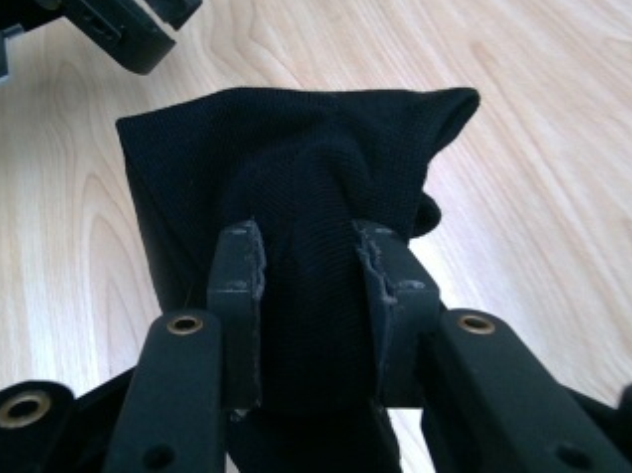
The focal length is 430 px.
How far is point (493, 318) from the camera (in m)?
0.07
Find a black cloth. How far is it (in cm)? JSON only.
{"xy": [295, 159], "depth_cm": 9.7}
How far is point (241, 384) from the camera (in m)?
0.08
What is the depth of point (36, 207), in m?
0.24
